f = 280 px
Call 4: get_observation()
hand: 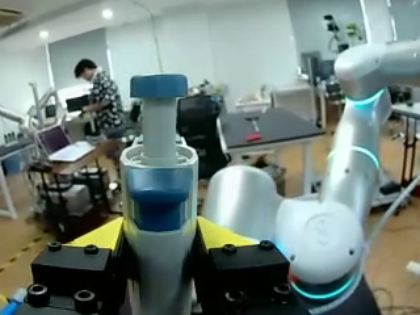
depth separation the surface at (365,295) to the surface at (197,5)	4.23 metres
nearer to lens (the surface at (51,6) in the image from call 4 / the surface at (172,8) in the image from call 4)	the surface at (51,6) in the image from call 4
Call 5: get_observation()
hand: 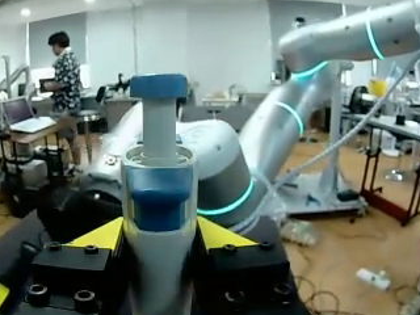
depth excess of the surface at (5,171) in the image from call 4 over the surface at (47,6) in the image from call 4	0.91 metres
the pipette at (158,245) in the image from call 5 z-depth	0.10 metres
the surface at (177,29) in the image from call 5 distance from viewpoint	4.87 metres
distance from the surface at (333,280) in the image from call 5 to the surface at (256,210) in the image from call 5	1.41 metres
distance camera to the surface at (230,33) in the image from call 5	4.92 metres
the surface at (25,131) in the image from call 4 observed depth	2.30 metres
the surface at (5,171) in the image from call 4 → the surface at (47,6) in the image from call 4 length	3.00 metres
